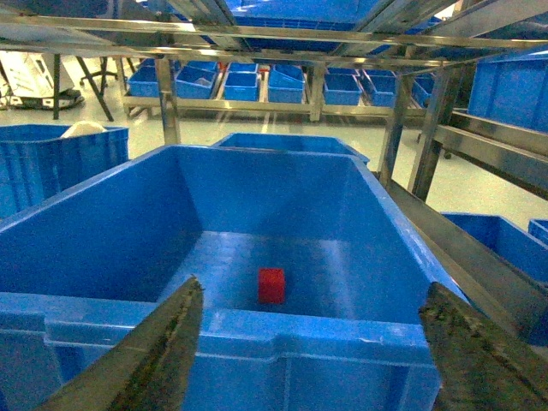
How big is the sideways gap from the hand to the red block at pixel (x=271, y=277), and which way, in inches? Round it.
Answer:
Left: 1 in.
i need the depth for the red block at pixel (x=271, y=277)
Give it in inches. Round it.
Answer:
Approx. 19 in.
